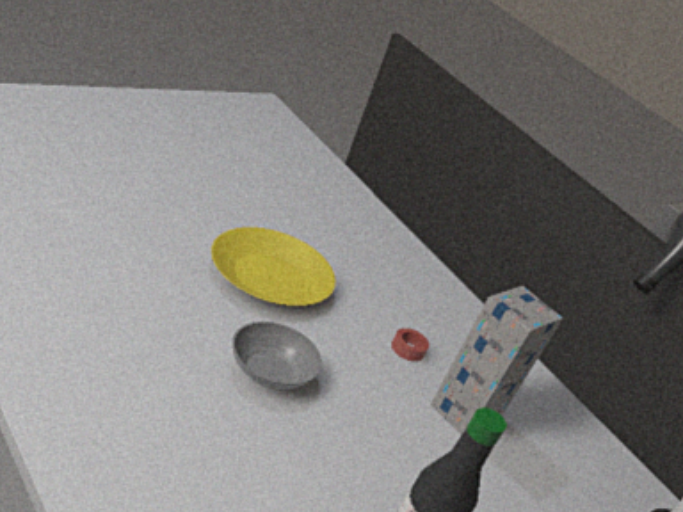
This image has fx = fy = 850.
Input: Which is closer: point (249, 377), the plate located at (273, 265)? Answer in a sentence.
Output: It's point (249, 377).
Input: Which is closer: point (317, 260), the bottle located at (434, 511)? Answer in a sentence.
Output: It's the bottle located at (434, 511).
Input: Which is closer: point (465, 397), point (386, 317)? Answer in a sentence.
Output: It's point (465, 397).
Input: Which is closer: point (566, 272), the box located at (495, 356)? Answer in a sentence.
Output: It's the box located at (495, 356).
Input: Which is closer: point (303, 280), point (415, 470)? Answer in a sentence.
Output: It's point (415, 470).
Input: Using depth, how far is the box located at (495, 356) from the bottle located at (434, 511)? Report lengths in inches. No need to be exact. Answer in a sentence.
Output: I'd say 12 in.
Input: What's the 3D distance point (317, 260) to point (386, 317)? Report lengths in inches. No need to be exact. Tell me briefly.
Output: Around 5 in.
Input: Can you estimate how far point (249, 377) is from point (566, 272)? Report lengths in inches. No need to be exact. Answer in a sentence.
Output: They're about 30 in apart.
